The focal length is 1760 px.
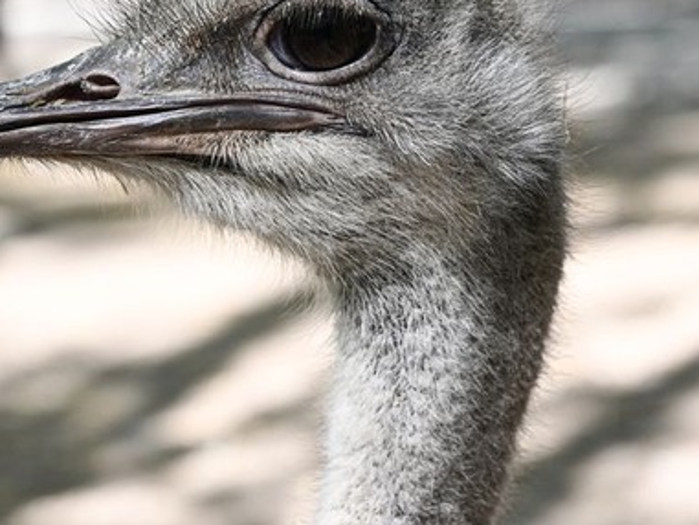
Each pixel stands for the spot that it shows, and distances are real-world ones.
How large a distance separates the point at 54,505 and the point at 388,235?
295 cm

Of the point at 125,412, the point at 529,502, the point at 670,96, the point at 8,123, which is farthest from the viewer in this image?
the point at 670,96

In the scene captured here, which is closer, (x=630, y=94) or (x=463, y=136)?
(x=463, y=136)

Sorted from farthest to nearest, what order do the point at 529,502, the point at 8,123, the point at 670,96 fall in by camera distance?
the point at 670,96, the point at 529,502, the point at 8,123

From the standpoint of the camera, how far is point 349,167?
2.01m

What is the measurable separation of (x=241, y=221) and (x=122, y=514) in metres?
2.78

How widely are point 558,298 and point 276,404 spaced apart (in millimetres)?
3379

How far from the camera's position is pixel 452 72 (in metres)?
2.03

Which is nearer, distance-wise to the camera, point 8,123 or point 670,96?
point 8,123

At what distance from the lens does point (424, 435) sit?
2001 mm

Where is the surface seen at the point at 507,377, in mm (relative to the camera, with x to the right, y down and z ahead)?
(180, 131, 2044)

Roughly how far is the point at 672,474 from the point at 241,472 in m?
1.17

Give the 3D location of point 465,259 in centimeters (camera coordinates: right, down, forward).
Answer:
(13, 0, 202)

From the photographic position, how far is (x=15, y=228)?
7.64 meters

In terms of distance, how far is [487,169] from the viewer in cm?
204

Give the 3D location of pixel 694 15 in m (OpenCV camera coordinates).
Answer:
(2.71, -1.94, 13.98)

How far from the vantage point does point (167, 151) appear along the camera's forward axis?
2.03m

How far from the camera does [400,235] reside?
2025mm

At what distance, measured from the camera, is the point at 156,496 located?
482 cm

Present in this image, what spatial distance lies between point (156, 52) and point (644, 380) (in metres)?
3.65

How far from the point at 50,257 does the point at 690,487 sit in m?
3.34

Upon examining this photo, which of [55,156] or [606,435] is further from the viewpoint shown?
[606,435]

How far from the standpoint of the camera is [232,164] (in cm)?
205
